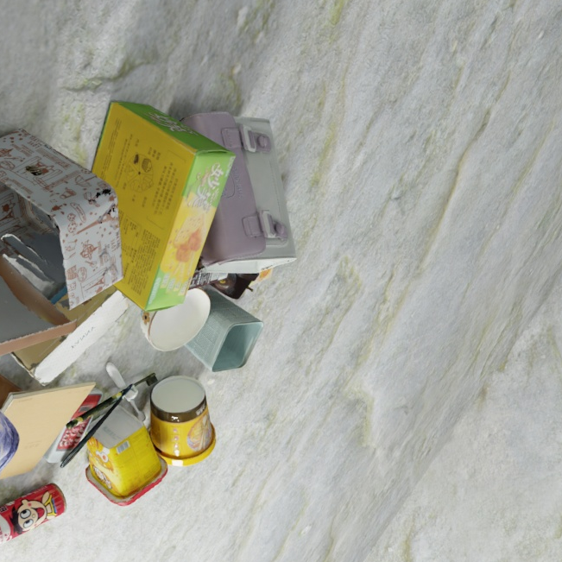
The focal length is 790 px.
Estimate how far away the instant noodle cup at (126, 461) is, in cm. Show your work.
Endpoints: (95, 432), (153, 487)
Real span ~ 13.0 cm
Span in pixels = sqrt((153 - 95)**2 + (487 - 432)**2) = 80 px
Depth = focal length * real span / span in pixels = 790 * 13.0 / 80 = 128.4 cm
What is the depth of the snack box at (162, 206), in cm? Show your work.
Endpoints: (177, 120), (119, 290)
Real span ~ 21.9 cm
Span in pixels = sqrt((177 - 119)**2 + (290 - 120)**2) = 180 px
Depth = focal length * real span / span in pixels = 790 * 21.9 / 180 = 96.1 cm
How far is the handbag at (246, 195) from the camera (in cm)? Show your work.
Endpoints: (226, 112), (246, 273)
Real span ~ 21.3 cm
Span in pixels = sqrt((246 - 226)**2 + (273 - 112)**2) = 162 px
Depth = focal length * real span / span in pixels = 790 * 21.3 / 162 = 103.9 cm
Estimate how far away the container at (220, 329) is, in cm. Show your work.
Endpoints: (235, 303), (207, 368)
Real span ~ 11.3 cm
Span in pixels = sqrt((235 - 207)**2 + (368 - 303)**2) = 71 px
Depth = focal length * real span / span in pixels = 790 * 11.3 / 71 = 125.7 cm
